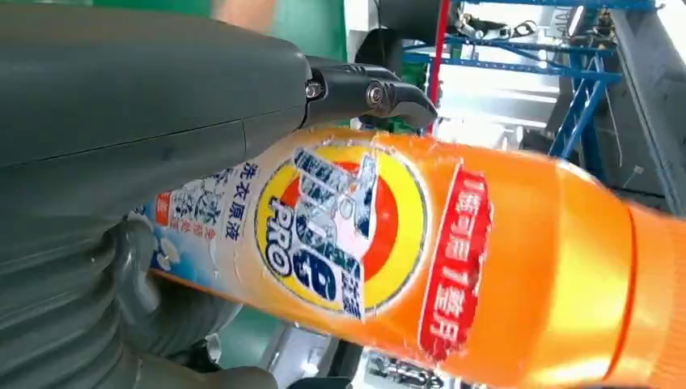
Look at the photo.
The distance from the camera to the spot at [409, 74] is 2.63 meters.
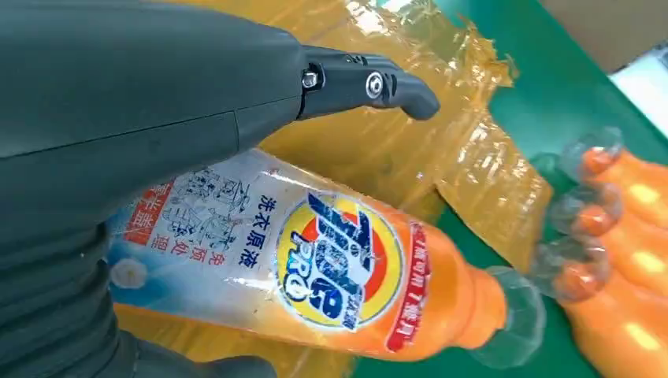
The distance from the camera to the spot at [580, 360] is 0.21 meters.
